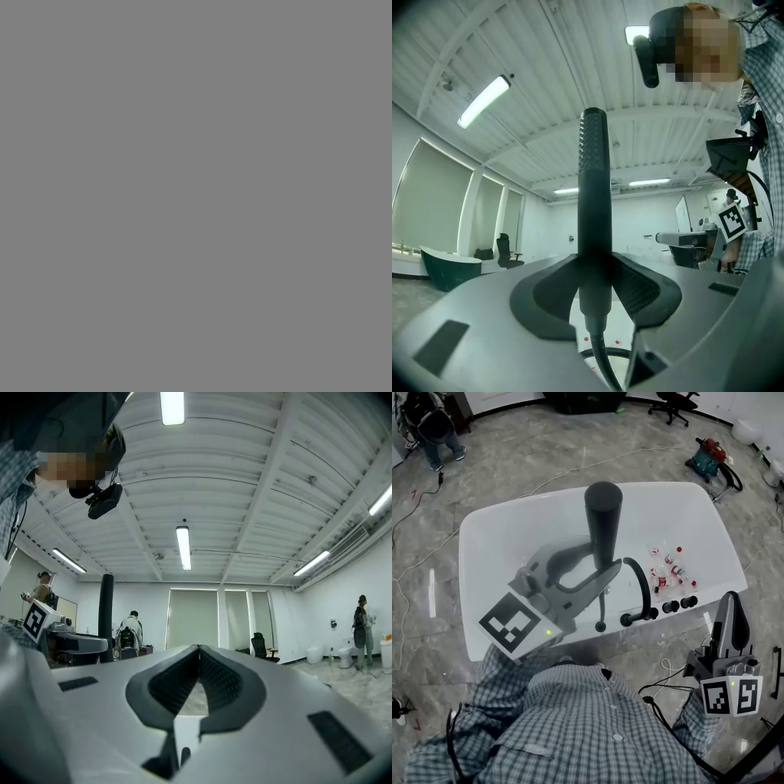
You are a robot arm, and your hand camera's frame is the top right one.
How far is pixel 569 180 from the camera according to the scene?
352.2 centimetres

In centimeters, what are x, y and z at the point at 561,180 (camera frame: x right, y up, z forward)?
(-84.1, 50.0, 361.7)

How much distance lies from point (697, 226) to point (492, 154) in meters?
6.74

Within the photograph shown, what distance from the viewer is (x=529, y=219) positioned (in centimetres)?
408.4

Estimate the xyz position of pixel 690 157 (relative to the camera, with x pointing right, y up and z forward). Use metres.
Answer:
(2.781, 1.053, 2.395)

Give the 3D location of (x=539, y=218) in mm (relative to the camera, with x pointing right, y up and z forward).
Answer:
(-1999, -929, 4528)

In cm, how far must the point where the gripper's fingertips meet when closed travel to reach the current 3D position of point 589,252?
2.5

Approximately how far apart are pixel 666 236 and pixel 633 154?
9.032 ft

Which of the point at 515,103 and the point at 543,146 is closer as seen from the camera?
the point at 515,103

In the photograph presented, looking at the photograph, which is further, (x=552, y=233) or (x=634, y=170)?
(x=552, y=233)

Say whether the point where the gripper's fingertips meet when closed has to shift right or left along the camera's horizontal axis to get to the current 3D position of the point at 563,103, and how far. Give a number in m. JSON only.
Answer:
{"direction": "left", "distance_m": 0.394}

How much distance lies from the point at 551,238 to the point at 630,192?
378.2 cm

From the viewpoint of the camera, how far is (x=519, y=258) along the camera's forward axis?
3295mm

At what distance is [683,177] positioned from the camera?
3.06m

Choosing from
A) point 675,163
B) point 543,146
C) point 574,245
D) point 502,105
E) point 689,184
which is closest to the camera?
point 502,105

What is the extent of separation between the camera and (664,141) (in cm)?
208.7

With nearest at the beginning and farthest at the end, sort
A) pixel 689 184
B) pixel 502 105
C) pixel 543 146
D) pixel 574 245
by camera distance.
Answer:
pixel 502 105
pixel 543 146
pixel 689 184
pixel 574 245

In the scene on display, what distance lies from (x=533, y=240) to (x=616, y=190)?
11.973 feet

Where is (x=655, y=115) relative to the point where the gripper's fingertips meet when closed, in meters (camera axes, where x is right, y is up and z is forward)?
(0.982, 1.256, 1.236)

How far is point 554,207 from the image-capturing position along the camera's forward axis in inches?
202.43

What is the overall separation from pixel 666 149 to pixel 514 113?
3.18m

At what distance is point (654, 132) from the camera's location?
1.87m

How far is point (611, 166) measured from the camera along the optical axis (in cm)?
308.7

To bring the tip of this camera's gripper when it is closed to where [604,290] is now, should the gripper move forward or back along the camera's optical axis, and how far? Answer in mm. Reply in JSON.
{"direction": "back", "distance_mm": 24}

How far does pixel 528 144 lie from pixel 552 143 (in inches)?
19.58

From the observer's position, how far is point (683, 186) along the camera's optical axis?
354.3 cm

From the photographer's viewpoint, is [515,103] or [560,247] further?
[560,247]
